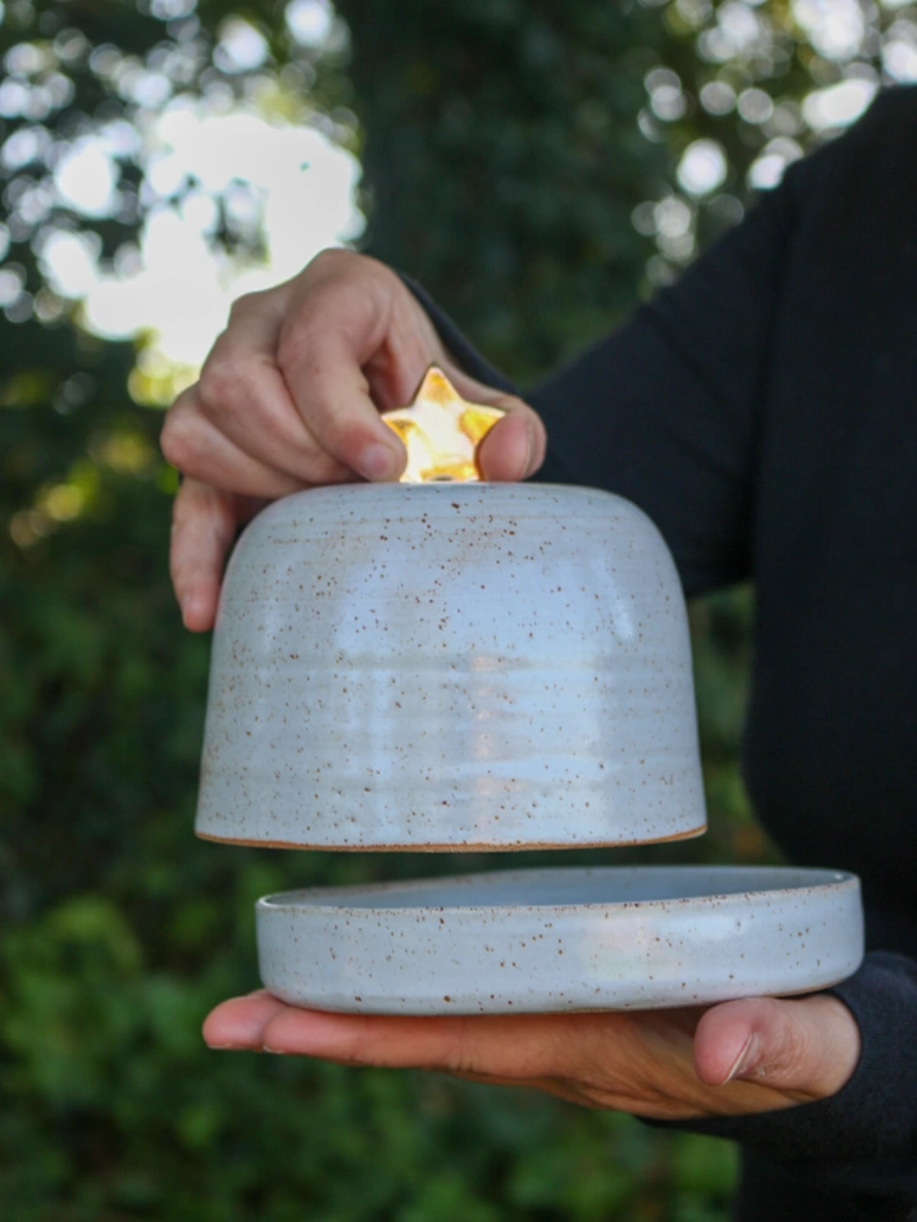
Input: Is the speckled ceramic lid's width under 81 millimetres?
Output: no
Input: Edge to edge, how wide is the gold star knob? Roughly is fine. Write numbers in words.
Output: thirty-three millimetres
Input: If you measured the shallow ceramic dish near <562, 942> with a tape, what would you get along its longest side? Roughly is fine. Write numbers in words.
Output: one hundred forty-seven millimetres
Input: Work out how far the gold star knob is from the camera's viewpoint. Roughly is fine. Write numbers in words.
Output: five hundred ninety-four millimetres
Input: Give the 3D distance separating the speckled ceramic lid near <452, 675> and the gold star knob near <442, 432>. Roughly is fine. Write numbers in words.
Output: ninety-six millimetres
